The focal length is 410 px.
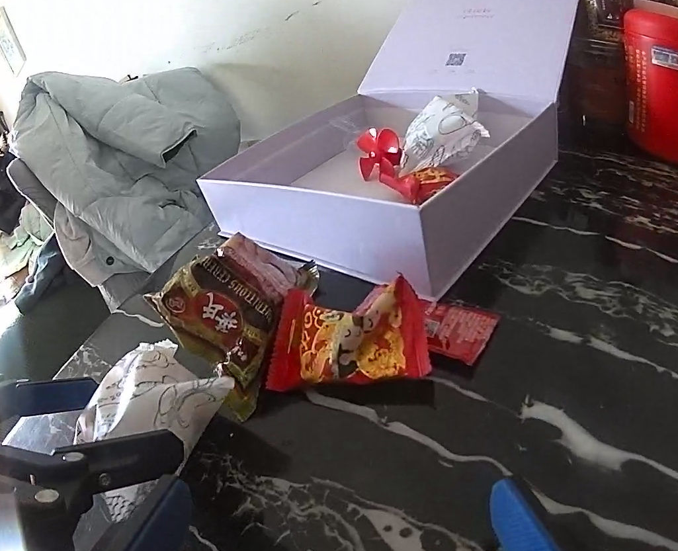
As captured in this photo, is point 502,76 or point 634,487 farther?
point 502,76

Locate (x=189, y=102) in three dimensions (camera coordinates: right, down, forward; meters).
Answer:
(-0.341, -0.423, 0.854)

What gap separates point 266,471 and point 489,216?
0.644 ft

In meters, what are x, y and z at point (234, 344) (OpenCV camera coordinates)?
(-0.052, 0.033, 0.195)

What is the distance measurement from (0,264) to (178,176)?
1.493 m

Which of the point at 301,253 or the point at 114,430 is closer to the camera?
the point at 114,430

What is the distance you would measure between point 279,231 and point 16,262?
201.6 centimetres

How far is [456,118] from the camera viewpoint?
0.293 m

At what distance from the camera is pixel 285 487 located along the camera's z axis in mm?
156

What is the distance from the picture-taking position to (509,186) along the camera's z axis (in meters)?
0.257

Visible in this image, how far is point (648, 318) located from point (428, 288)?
0.414ft

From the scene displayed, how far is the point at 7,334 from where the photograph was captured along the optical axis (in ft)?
2.459

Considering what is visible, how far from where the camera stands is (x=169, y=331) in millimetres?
272

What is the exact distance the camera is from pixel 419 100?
0.395 metres

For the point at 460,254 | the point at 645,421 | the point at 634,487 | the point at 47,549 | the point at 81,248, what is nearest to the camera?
the point at 47,549

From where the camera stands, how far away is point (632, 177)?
0.288 metres

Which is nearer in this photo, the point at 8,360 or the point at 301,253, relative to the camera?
the point at 301,253

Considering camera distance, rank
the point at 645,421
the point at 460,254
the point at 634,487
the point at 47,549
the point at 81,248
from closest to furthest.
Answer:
the point at 47,549, the point at 634,487, the point at 645,421, the point at 460,254, the point at 81,248

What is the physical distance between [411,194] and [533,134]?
10.9 centimetres

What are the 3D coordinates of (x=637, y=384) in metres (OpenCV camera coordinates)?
(0.139, 0.042, 0.146)

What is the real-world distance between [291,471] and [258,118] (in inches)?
35.92

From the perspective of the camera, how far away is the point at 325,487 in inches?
5.97

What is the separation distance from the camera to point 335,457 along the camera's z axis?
163mm
